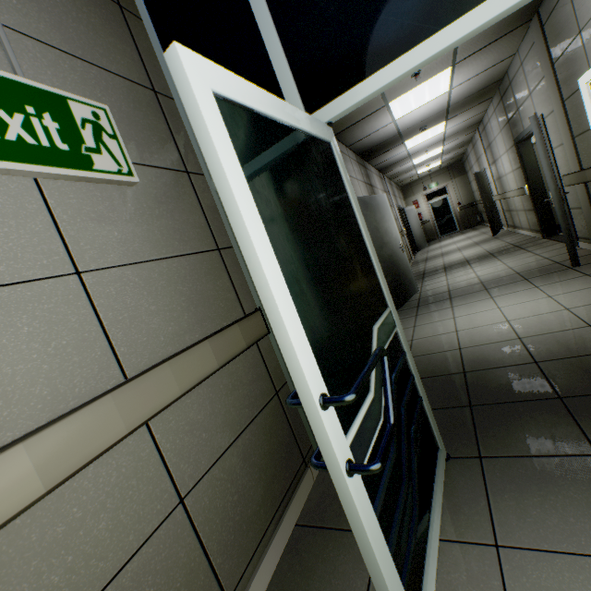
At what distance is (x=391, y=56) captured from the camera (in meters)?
1.35

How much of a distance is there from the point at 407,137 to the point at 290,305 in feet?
25.8

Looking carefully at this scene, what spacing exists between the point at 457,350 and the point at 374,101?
3.91 m

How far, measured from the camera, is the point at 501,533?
1.24 metres

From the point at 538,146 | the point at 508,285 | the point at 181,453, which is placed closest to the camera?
the point at 181,453

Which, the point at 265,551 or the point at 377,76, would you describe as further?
the point at 265,551

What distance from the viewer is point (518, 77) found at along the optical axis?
5023 mm

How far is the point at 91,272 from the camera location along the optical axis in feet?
3.73

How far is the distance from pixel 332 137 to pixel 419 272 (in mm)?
7150

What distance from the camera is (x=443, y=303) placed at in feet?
15.1

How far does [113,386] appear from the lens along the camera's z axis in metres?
1.09

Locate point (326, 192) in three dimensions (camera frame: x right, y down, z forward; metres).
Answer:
(0.14, -0.46, 1.33)

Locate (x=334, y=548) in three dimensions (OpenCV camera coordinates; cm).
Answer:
(19, 124, 145)

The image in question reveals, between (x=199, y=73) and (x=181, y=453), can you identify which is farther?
(x=181, y=453)

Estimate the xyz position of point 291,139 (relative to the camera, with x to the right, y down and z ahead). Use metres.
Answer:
(-0.02, -0.62, 1.18)

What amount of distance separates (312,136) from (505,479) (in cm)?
191

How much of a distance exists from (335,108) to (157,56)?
48.4 inches

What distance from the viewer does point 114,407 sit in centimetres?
102

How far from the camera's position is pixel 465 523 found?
134 cm

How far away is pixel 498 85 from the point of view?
5.96 m

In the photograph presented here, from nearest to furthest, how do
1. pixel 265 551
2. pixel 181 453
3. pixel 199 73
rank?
pixel 199 73
pixel 181 453
pixel 265 551

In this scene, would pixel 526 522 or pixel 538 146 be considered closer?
pixel 526 522

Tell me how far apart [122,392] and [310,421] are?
696 millimetres
